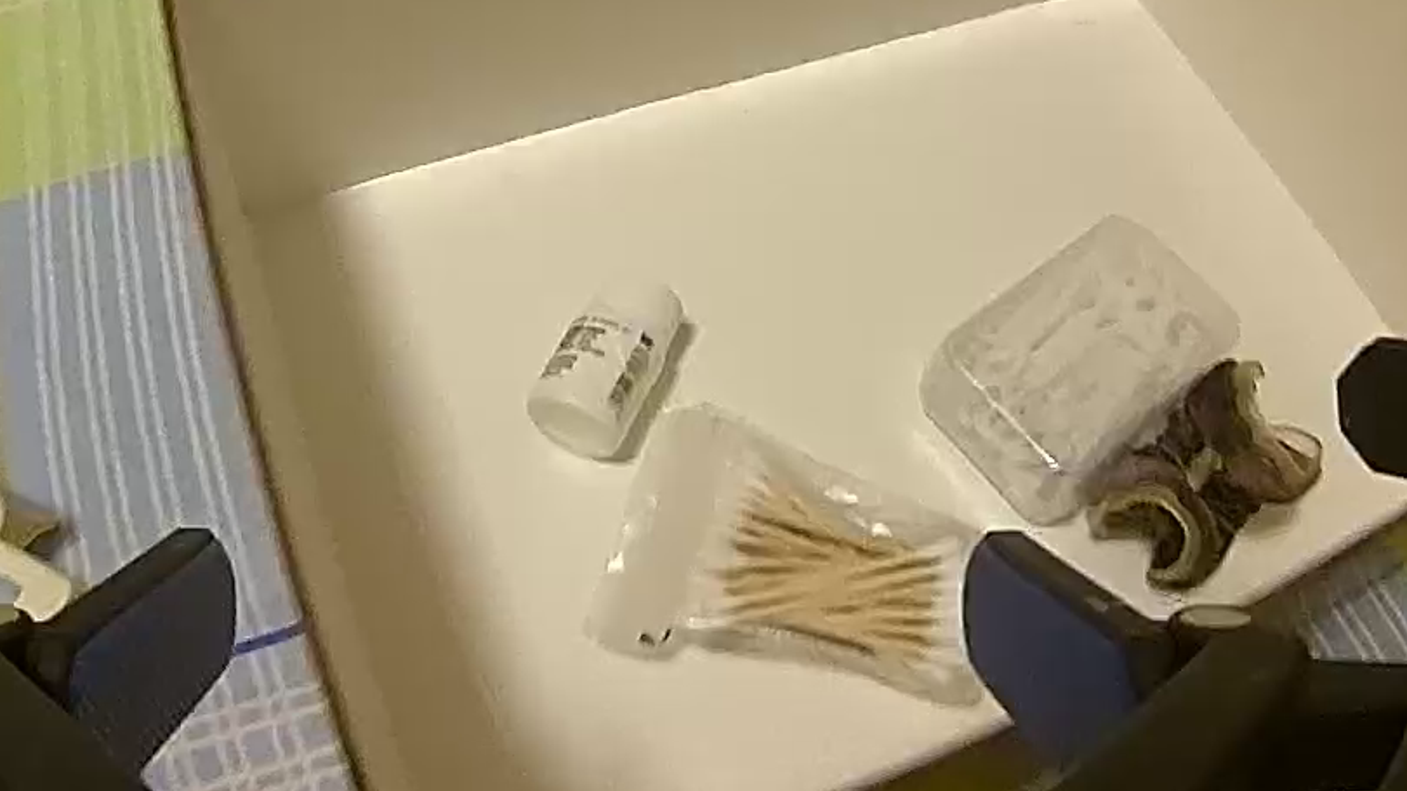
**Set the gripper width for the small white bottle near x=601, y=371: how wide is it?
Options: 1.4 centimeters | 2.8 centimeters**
2.8 centimeters

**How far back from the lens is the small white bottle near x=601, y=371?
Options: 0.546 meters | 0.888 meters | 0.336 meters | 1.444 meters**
0.336 meters

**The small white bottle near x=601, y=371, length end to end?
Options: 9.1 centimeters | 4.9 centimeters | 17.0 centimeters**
4.9 centimeters

